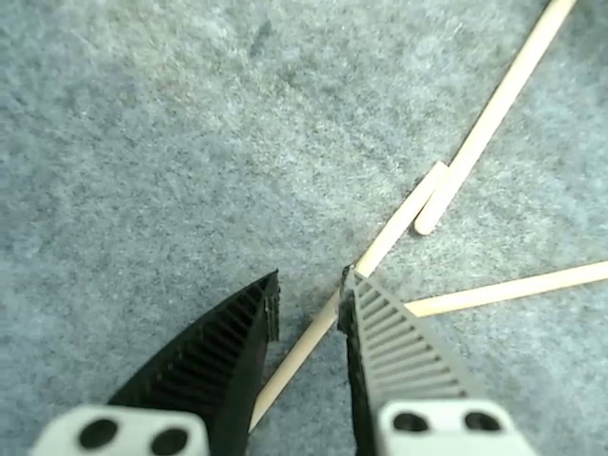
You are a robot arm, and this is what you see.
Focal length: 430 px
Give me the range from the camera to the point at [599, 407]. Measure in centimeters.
Its depth is about 16.6 cm.
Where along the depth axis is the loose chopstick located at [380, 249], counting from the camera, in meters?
The depth is 0.163 m.
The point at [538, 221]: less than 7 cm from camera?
No.
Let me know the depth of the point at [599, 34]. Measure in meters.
Depth: 0.157 m.
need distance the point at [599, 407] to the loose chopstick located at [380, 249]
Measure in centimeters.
That's roughly 10.6 cm.
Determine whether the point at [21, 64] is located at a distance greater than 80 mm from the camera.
Yes.
